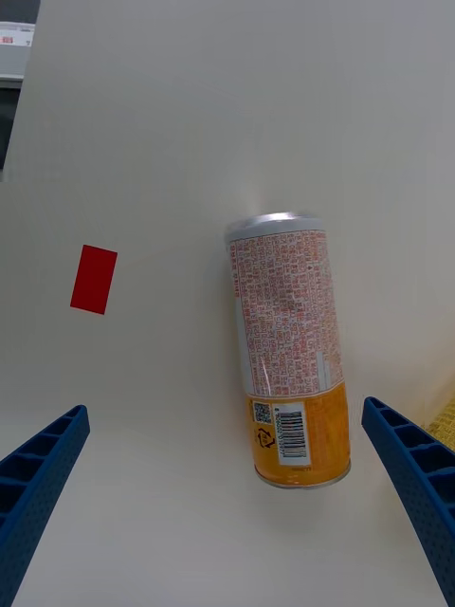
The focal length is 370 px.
Grasp planning: width of the can seen at x=284, y=357?
Answer:
~1.9 inches
Please tell me how long the can seen at x=284, y=357 is.
Answer:
~5.1 inches
Say the depth of the can seen at x=284, y=357.
Answer:
~6.9 inches
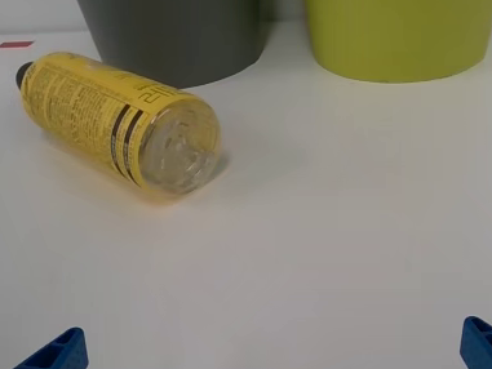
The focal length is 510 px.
Grasp planning: width of the bottle seen at x=115, y=119?
Answer:
~2.5 inches
Say the depth of the bottle seen at x=115, y=119.
Answer:
~11.4 inches
